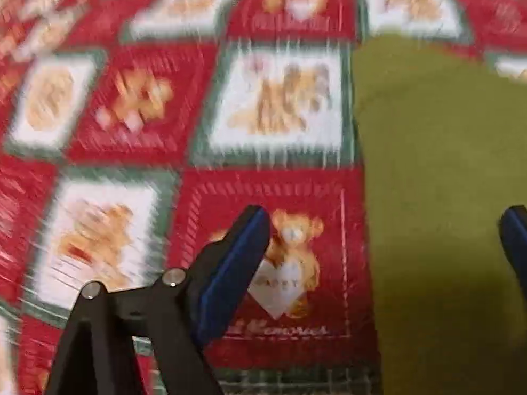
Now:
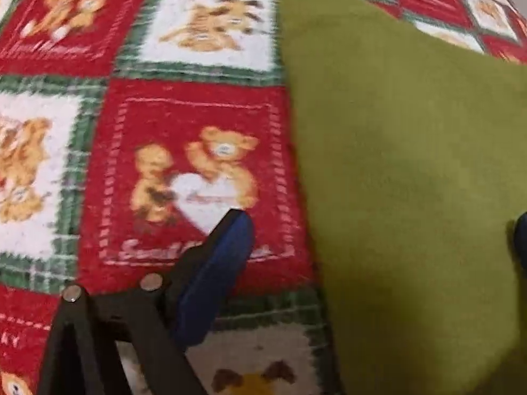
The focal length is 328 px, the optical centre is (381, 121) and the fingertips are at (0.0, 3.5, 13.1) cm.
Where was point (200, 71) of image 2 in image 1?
[270, 155]
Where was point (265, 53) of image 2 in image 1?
[334, 129]
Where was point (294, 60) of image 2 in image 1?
[363, 133]
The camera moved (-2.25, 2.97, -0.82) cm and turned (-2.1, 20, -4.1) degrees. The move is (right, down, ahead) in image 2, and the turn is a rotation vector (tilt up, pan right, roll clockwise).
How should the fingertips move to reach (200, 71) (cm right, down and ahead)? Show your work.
Same point in image 1: (270, 155)
Lens distortion: too large to triangulate
Depth ≈ 13.8 cm
Right of the camera ≈ -8.6 cm
Down from the camera ≈ -2.4 cm
Offset = (right, down, depth) - fingertips = (-8.6, -2.4, 13.8) - (0.0, 3.5, 13.1) = (-8.6, -5.9, 0.7) cm
Between the fingers? no
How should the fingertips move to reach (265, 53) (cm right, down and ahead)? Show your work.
Same point in image 1: (334, 129)
Lens distortion: too large to triangulate
Depth ≈ 16.5 cm
Right of the camera ≈ -6.2 cm
Down from the camera ≈ -3.7 cm
Offset = (right, down, depth) - fingertips = (-6.2, -3.7, 16.5) - (0.0, 3.5, 13.1) = (-6.2, -7.2, 3.4) cm
Between the fingers? no
